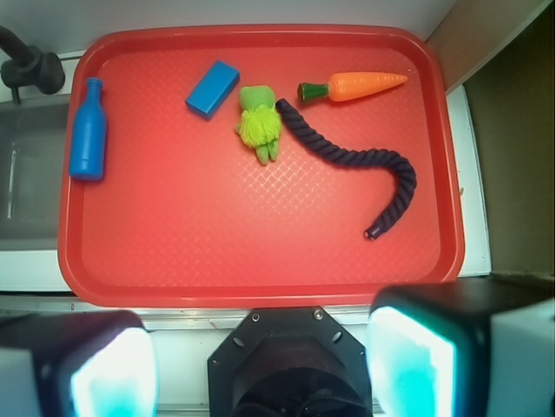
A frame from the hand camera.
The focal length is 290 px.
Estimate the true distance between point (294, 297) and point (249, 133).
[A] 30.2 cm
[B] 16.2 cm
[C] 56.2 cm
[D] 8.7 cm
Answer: B
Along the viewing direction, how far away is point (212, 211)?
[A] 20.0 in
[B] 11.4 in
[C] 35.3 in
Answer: B
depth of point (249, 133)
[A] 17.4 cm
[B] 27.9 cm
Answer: B
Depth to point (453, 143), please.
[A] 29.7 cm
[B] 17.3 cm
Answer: A
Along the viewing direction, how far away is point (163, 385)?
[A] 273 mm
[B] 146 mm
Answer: A
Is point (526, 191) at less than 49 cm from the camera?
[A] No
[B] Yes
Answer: B
